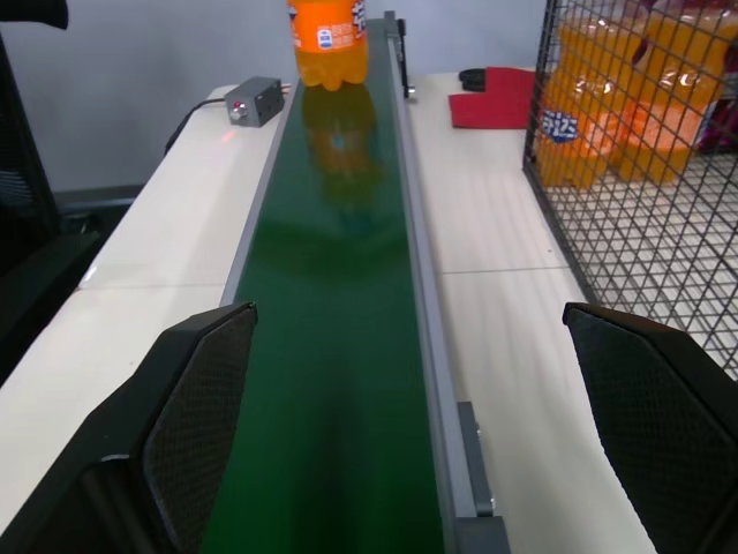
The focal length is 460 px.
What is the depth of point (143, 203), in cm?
43.7
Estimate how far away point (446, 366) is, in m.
0.17
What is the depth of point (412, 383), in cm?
16.8
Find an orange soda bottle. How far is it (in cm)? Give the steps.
Location: (329, 28)
Edge pixels: (294, 46), (366, 43)
Apparent size = sqrt((366 - 294)^2 + (46 - 43)^2) = 72 px
True size ≈ 6.3 cm
Distance from the camera = focal length * true size / apparent size = 460 * 6.3 / 72 = 40.2 cm
